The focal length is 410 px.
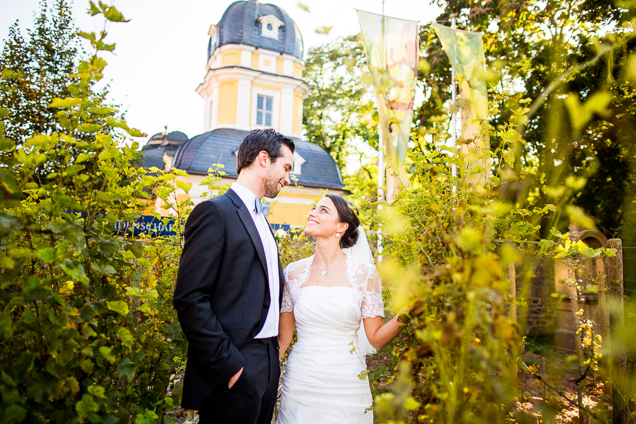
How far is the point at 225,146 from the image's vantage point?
1731 centimetres

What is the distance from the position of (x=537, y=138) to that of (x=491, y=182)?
381 inches

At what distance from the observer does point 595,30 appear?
8.77 metres

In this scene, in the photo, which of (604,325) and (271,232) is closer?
(271,232)

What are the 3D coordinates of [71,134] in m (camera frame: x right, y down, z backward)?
(-0.92, -0.29, -1.54)

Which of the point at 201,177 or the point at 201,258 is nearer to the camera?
the point at 201,258

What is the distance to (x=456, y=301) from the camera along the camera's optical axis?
112 centimetres

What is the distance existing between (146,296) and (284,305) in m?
1.05

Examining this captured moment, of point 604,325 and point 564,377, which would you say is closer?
point 604,325

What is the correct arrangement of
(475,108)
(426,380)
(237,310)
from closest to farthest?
1. (426,380)
2. (475,108)
3. (237,310)

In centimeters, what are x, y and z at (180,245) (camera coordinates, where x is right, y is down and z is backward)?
(-98, 24, -292)

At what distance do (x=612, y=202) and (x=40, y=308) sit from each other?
968 cm

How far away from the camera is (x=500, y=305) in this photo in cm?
100

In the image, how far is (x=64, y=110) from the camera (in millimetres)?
1677

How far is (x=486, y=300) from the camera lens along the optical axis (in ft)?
4.42

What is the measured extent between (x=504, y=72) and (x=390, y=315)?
2.01 meters

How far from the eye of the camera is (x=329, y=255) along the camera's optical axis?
2.80 meters

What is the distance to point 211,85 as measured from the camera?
2037cm

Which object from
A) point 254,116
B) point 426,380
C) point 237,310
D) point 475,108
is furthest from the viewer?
point 254,116

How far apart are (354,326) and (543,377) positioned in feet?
13.3

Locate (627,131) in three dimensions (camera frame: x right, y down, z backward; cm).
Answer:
(610, -159, -792)

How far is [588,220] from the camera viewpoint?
1036mm

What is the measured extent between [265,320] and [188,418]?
8.69 feet
